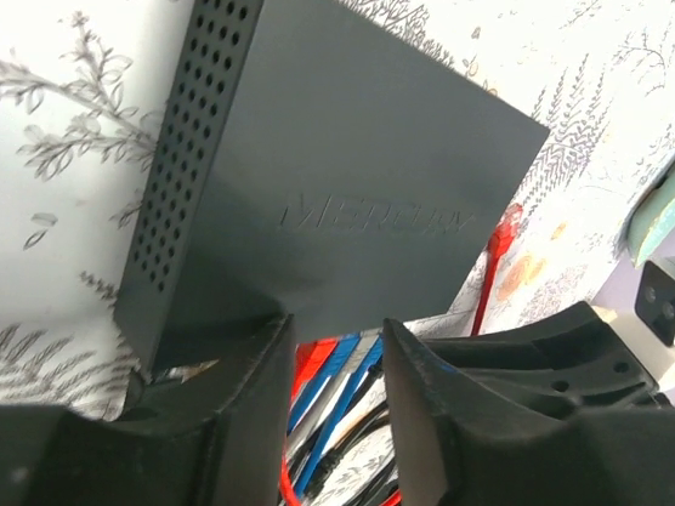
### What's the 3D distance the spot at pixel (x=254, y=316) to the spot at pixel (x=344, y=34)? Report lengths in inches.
3

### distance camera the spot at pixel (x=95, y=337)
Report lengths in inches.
5

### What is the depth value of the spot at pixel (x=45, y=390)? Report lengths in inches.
5

